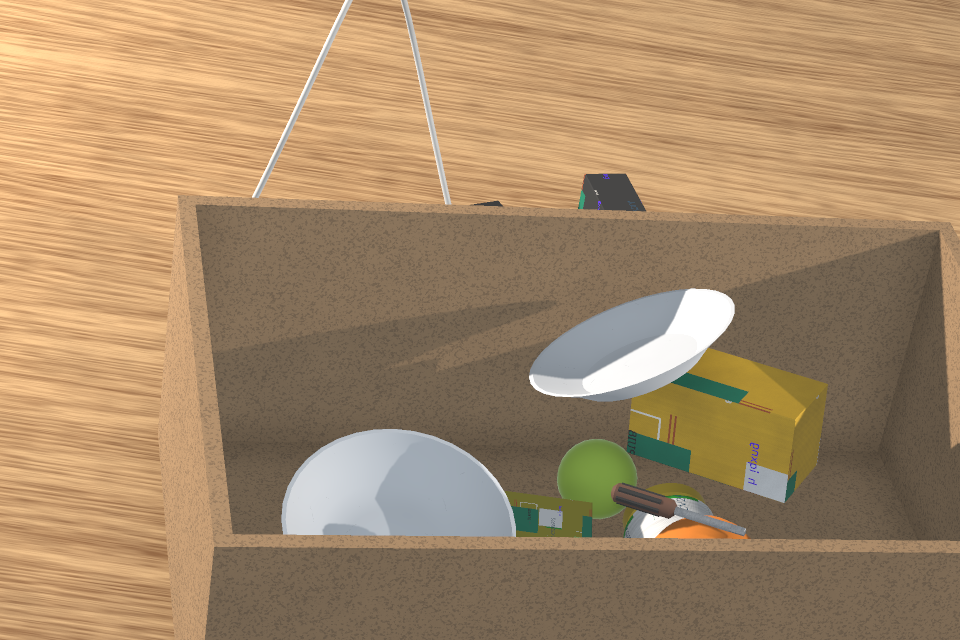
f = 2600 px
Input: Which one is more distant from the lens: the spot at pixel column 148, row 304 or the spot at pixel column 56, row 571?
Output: spot at pixel column 148, row 304
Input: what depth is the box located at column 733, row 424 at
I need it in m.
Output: 1.90
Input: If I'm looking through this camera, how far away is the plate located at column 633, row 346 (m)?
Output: 1.95
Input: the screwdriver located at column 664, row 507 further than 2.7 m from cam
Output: nope
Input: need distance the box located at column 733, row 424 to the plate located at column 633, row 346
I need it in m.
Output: 0.11
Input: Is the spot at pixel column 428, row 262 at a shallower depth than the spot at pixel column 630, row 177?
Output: yep
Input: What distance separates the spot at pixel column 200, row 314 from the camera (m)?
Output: 1.78
